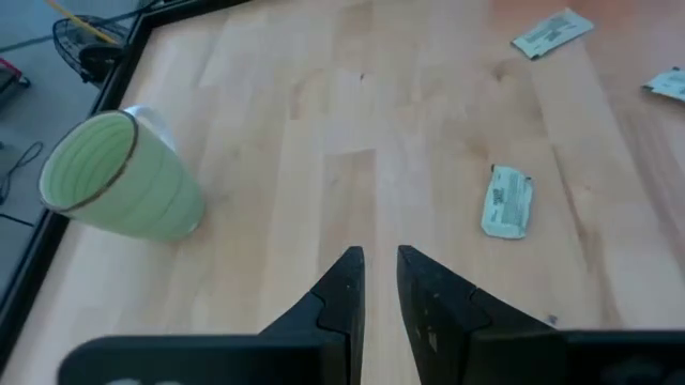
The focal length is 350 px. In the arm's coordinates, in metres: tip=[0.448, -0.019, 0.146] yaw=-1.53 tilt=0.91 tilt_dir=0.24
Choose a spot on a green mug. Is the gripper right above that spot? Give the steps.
Green mug: pixel (118, 182)
Going straight down, the gripper lands at: (416, 332)
Error right in the picture ~ -0.184 m
Error up in the picture ~ 0.090 m
Picture right, in the arm's axes = (cos(yaw), sin(yaw)) = (cos(-1.53), sin(-1.53)) = (0.041, -0.999)
Picture up, in the arm's axes = (-sin(yaw), cos(yaw)) = (0.999, 0.041)
Move = error right * picture right + error up * picture up = -0.184 * (0.041, -0.999) + 0.090 * (0.999, 0.041) = (0.082, 0.188) m
New position = tip + move = (0.448, -0.019) + (0.082, 0.188) = (0.530, 0.169) m
Distance to move = sqrt(0.082**2 + 0.188**2) = 0.205 m
Lined up (within 0.02 m)? 0.205 >= 0.02, so no
